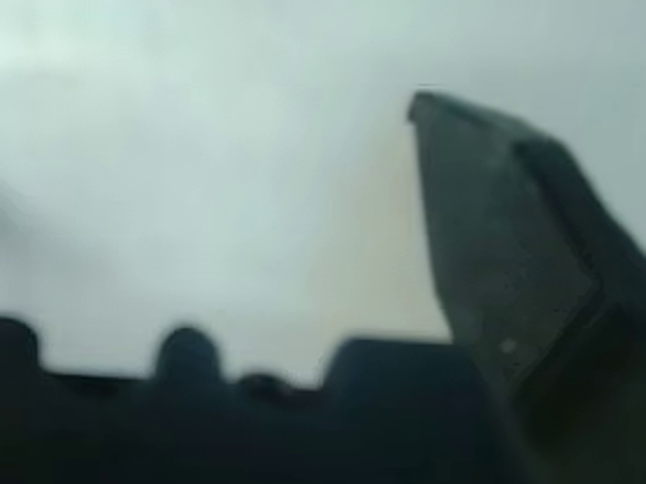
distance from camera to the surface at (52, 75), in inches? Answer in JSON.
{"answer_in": 4.8}
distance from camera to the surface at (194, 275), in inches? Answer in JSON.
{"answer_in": 4.9}
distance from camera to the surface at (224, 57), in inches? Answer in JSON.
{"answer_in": 4.9}
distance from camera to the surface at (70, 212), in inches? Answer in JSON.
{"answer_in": 4.8}
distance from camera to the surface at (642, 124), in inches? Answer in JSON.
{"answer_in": 5.3}
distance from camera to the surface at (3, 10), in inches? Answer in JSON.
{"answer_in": 4.7}
